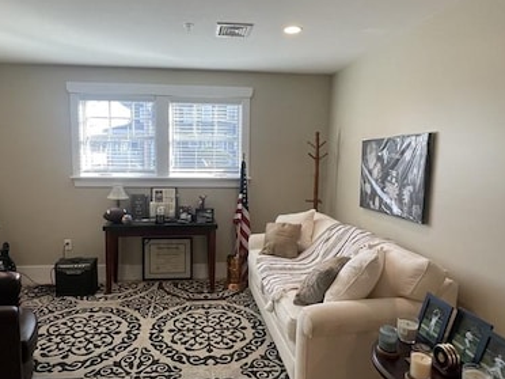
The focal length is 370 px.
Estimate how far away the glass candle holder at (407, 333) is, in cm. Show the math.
Opposite edges: (407, 318), (407, 344)
True size: about 12.3 cm
Size in pixels = 344 - 318 = 26 px
Depth = focal length * true size / size in pixels = 370 * 12.3 / 26 = 175.0 cm
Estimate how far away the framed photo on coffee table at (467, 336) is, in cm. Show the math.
Opposite edges: (482, 318), (462, 363)
True size: about 21.4 cm
Size in pixels = sqrt((482 - 462)^2 + (363 - 318)^2) = 49 px
Depth = focal length * true size / size in pixels = 370 * 21.4 / 49 = 161.6 cm
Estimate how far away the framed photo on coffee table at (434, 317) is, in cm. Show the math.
Opposite edges: (441, 298), (425, 345)
True size: about 23.8 cm
Size in pixels = sqrt((441 - 425)^2 + (345 - 298)^2) = 50 px
Depth = focal length * true size / size in pixels = 370 * 23.8 / 50 = 176.1 cm
